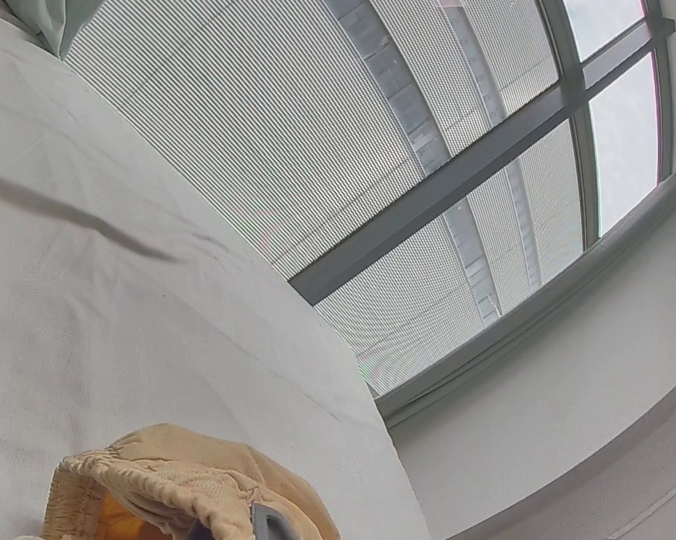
Depth-wise, of the spot at pixel (35, 322) and the spot at pixel (367, 493), the nearer is the spot at pixel (35, 322).
The spot at pixel (536, 197) and the spot at pixel (279, 259) differ in depth, and the closer of them is the spot at pixel (279, 259).
The distance from the camera to the spot at pixel (398, 169) is 153 cm.
The range from the camera to the spot at pixel (326, 101) is 125 cm.
The distance between the lens and the spot at pixel (502, 278) is 200 cm.
